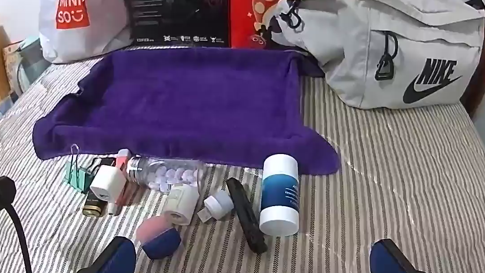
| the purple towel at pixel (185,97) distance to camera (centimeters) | 38.9 |
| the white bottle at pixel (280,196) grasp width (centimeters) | 3.5 |
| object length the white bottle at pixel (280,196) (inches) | 3.2 |
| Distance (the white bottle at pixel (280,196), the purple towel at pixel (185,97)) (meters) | 0.226 |
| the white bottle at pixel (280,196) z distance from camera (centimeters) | 24.6 |
